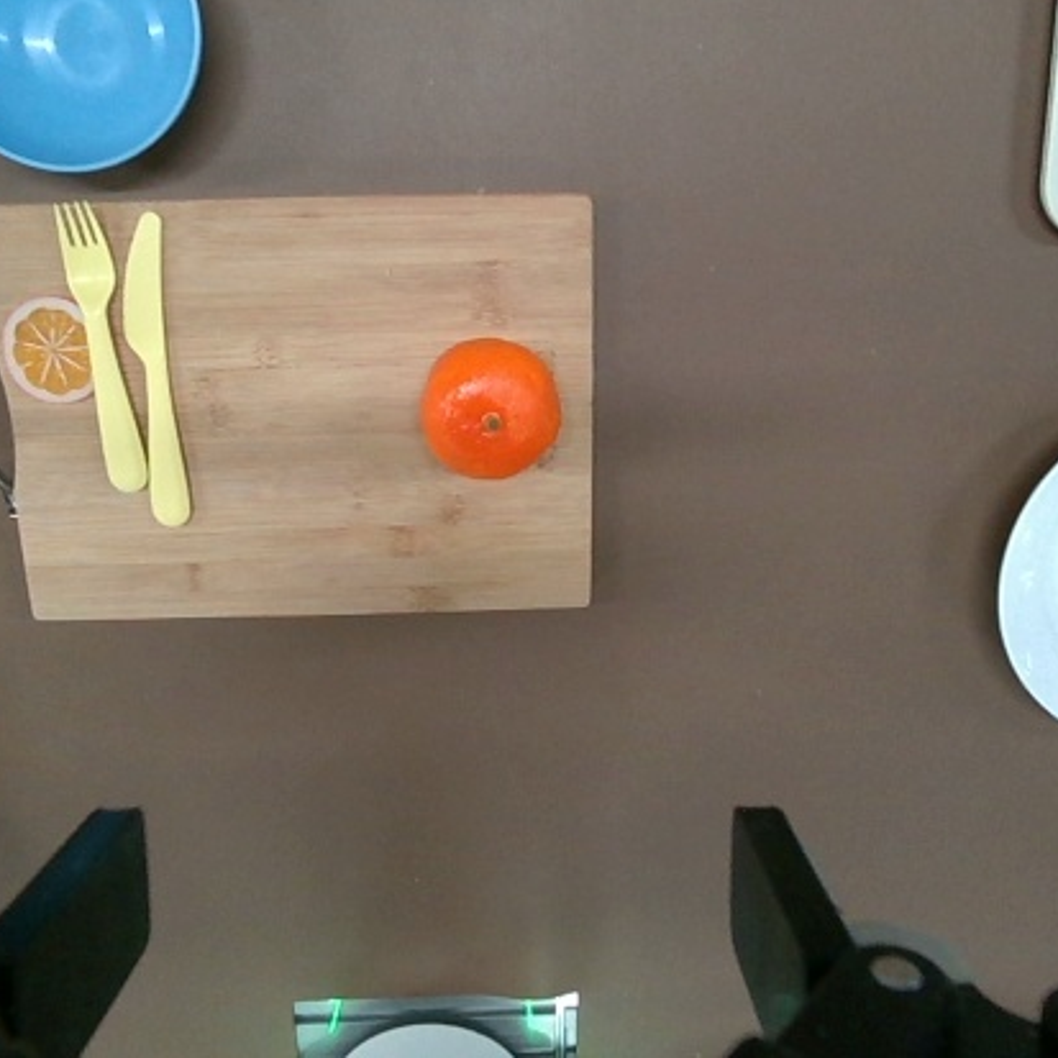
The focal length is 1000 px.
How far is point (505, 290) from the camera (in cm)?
54.1
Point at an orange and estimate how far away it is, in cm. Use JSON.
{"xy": [488, 411], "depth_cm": 49.8}
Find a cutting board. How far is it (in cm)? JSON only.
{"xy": [311, 308], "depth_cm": 53.8}
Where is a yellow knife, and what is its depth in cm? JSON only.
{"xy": [142, 301], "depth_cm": 53.0}
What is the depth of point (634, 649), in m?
0.610
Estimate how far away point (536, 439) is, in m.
0.505
